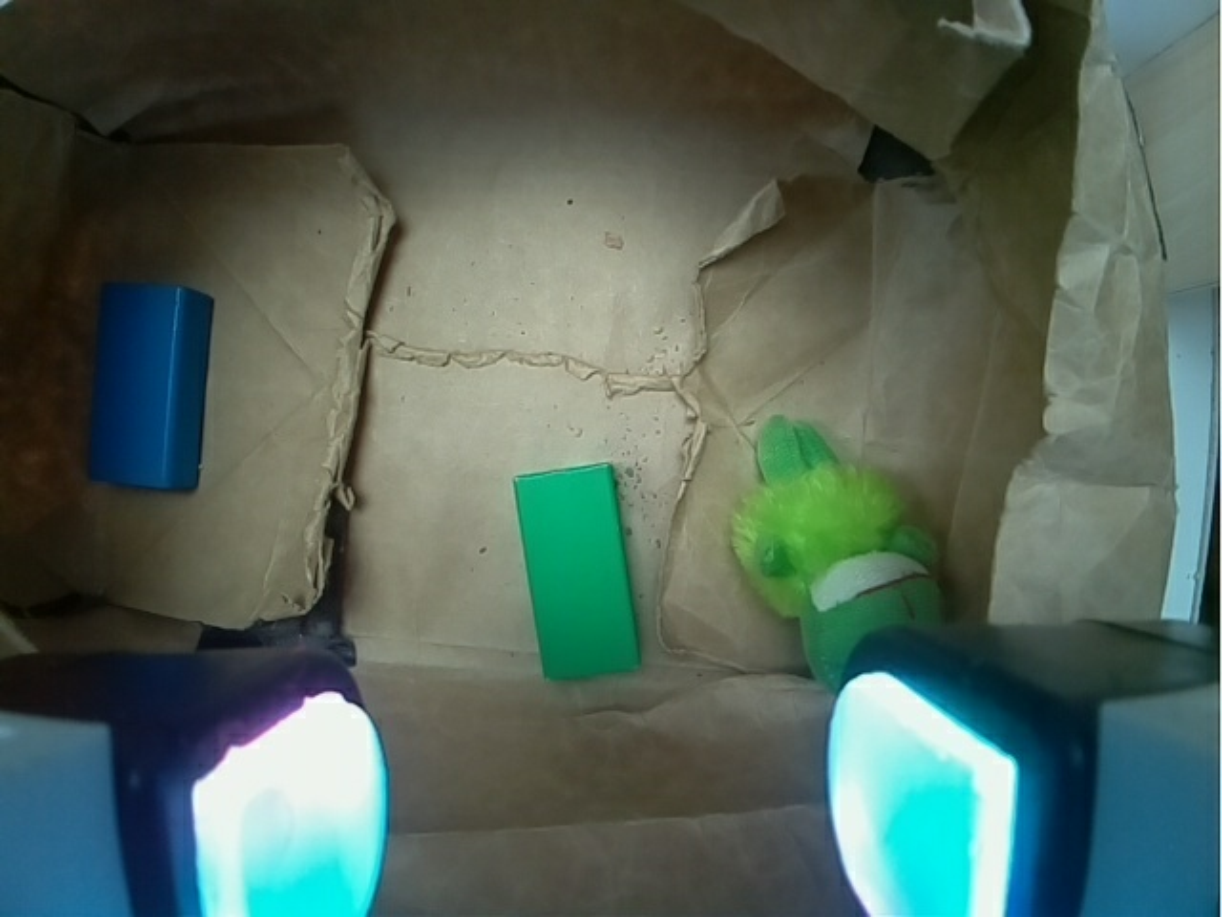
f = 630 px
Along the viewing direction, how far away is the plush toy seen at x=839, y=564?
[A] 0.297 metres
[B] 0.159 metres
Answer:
[B]
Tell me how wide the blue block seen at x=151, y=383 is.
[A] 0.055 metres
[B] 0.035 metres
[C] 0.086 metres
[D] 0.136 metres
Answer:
[B]
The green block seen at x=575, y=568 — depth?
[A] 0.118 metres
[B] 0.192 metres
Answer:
[B]
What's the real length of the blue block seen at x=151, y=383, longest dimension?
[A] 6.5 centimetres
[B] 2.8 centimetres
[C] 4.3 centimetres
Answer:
[A]
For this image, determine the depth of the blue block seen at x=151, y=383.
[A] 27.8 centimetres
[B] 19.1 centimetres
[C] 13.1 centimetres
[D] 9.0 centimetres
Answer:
[B]
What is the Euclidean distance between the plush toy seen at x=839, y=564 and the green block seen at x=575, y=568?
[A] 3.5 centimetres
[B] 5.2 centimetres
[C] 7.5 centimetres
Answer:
[C]
